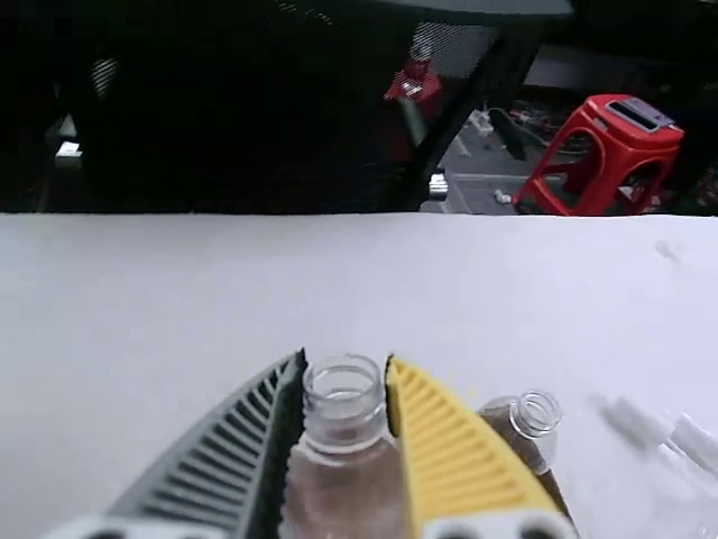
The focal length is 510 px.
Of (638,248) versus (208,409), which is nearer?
(208,409)

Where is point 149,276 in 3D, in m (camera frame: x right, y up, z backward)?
(-0.128, -0.008, -0.333)

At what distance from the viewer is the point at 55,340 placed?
0.293 meters

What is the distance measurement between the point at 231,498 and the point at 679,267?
496 mm

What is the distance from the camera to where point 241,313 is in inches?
13.08

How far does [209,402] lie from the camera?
291 millimetres

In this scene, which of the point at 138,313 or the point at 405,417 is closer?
the point at 405,417

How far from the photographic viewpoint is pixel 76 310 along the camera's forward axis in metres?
0.307

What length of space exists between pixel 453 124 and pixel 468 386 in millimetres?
323

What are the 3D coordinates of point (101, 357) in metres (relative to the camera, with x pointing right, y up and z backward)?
(-0.141, -0.053, -0.293)

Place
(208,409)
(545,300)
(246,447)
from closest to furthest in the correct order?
(246,447) → (208,409) → (545,300)

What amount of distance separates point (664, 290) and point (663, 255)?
0.044m

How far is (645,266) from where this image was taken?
451mm

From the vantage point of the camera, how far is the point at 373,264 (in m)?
0.384

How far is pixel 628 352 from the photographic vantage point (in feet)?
1.270

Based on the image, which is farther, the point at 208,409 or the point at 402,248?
the point at 402,248

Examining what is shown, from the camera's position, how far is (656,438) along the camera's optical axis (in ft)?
1.145

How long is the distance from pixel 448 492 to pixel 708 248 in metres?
0.523

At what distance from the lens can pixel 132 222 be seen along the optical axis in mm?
354

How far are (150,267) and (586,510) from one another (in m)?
0.309

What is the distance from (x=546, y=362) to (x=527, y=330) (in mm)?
26

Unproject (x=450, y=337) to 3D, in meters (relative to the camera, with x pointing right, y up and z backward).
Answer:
(0.073, -0.051, -0.359)

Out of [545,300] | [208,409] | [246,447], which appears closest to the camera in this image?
[246,447]
